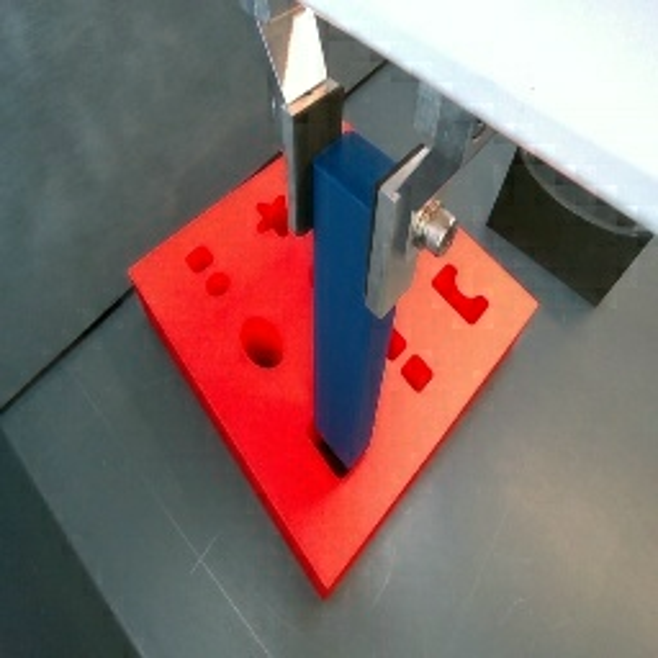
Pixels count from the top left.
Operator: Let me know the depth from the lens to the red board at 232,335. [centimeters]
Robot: 29.2 cm.
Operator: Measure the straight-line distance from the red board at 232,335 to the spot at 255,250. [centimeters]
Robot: 6.2 cm.
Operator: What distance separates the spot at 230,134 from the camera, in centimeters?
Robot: 40.6 cm.
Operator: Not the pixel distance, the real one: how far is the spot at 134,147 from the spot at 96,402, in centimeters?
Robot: 16.8 cm.
